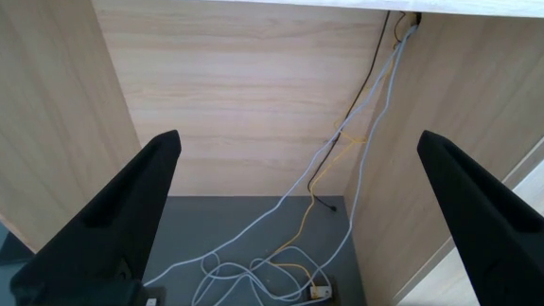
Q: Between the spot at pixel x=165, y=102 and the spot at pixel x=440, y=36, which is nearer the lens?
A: the spot at pixel x=440, y=36
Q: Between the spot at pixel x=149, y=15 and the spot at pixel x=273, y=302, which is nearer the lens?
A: the spot at pixel x=149, y=15
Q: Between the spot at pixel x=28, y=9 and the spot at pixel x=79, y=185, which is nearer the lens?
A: the spot at pixel x=28, y=9
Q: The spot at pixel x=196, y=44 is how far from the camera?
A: 797 millimetres
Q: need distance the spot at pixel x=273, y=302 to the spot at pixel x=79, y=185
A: 642 millimetres
